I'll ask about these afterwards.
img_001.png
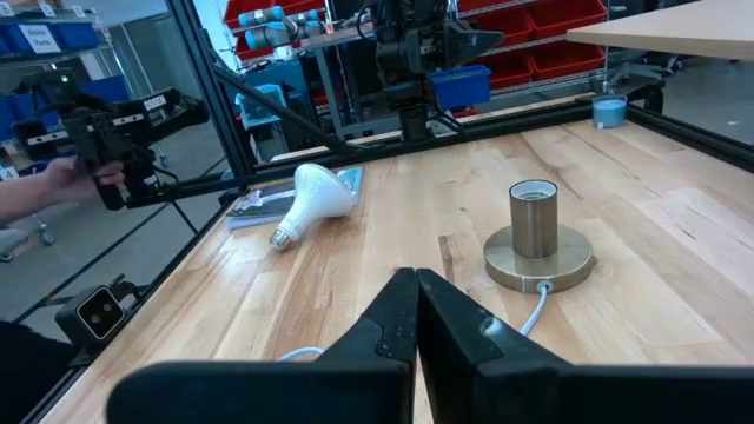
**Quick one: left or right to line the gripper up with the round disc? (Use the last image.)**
right

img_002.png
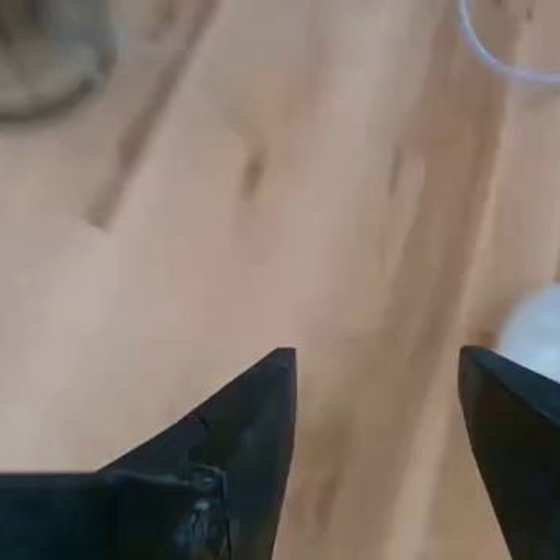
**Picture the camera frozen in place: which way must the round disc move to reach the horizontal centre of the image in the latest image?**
right

